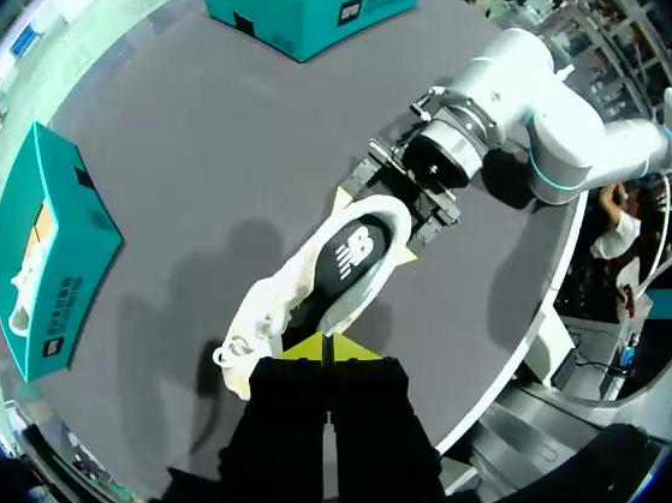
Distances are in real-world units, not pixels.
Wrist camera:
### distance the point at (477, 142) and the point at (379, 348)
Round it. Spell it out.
twenty-eight centimetres

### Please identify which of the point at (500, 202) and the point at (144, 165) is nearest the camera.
the point at (144, 165)

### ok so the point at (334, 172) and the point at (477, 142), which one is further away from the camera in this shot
the point at (334, 172)

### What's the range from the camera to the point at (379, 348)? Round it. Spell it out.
thirty-two centimetres

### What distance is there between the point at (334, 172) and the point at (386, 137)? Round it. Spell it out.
ten centimetres

